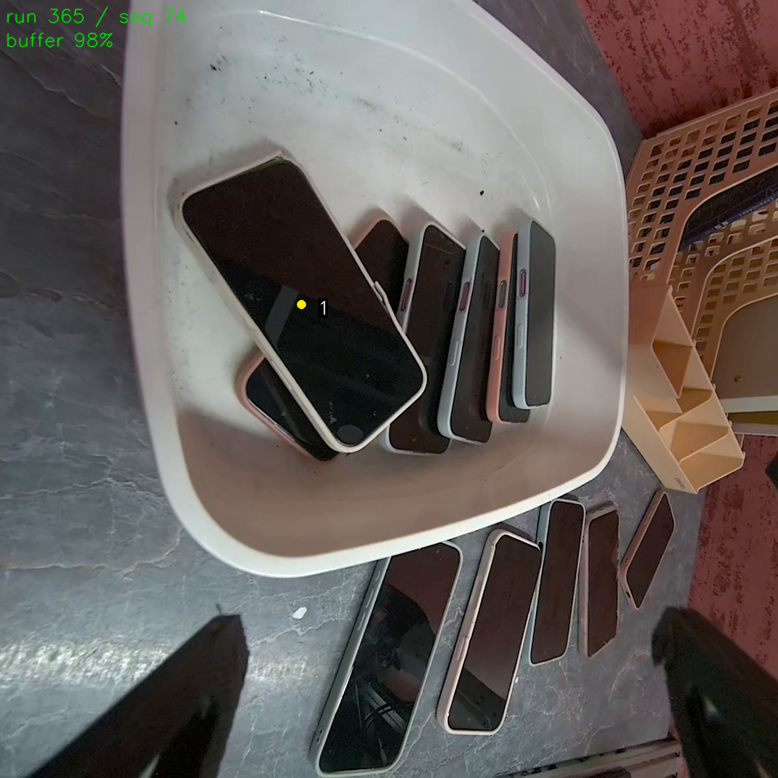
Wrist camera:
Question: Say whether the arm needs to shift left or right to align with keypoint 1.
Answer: left

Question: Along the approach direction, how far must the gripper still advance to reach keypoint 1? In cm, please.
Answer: 16.7

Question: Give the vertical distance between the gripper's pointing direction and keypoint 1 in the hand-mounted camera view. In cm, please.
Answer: up: 1.8

